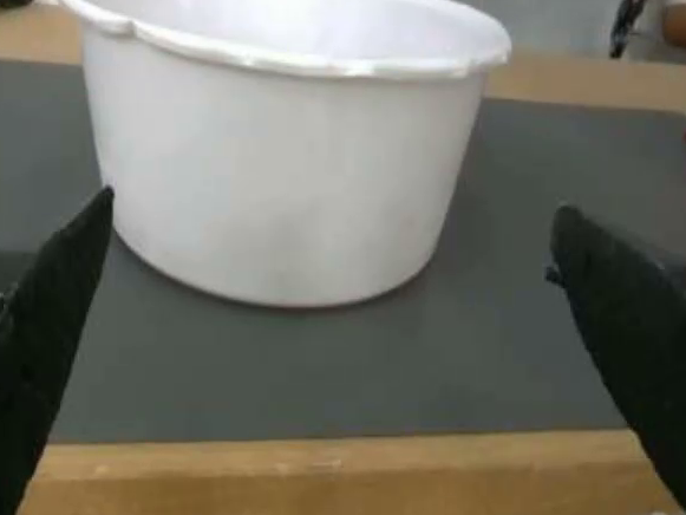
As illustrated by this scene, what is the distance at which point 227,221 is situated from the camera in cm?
23.2

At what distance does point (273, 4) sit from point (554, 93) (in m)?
0.386

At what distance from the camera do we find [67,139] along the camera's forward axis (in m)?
0.365

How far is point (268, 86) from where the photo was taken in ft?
0.664

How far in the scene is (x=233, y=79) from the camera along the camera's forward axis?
0.661ft

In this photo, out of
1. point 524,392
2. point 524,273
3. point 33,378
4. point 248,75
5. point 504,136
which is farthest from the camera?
point 504,136

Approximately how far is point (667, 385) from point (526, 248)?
0.248 m

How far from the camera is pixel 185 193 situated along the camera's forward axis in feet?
0.757

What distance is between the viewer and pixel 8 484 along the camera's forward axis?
0.083 m

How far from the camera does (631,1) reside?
227.6cm

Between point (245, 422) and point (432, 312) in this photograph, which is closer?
point (245, 422)

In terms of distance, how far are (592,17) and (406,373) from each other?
3.455 metres

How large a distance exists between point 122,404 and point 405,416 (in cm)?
10.5

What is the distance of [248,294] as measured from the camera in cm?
24.9

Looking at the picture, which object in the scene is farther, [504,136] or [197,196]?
[504,136]

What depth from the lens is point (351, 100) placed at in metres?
0.210

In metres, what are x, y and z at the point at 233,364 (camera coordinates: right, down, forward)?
(-0.044, 0.032, 0.226)

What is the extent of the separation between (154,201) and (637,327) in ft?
0.635

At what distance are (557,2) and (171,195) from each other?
3.349 metres

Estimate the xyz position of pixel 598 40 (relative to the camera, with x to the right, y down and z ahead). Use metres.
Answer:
(1.419, -0.915, 3.306)

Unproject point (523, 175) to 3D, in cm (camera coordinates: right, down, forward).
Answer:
(13.1, -4.6, 43.2)

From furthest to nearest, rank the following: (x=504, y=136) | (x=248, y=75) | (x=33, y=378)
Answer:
(x=504, y=136)
(x=248, y=75)
(x=33, y=378)

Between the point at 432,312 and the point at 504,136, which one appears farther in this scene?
the point at 504,136
